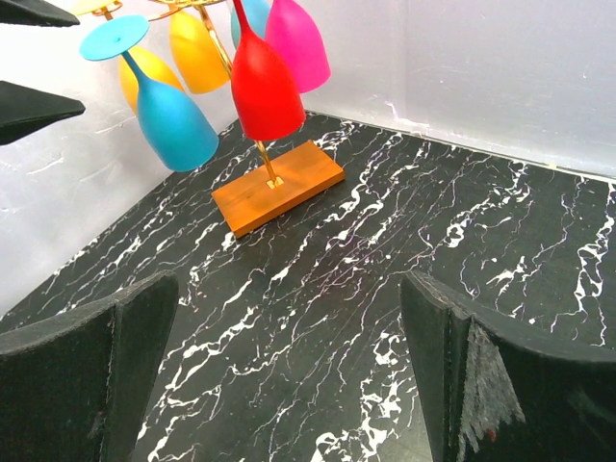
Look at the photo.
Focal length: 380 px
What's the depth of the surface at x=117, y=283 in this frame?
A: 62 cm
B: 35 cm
A
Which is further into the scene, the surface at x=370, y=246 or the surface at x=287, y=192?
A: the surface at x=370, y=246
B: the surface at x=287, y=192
B
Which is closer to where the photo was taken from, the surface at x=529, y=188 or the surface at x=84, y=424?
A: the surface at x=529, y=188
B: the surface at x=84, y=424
B
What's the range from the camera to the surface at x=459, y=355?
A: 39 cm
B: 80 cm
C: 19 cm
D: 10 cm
D
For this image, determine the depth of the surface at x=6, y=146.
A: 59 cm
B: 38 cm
A
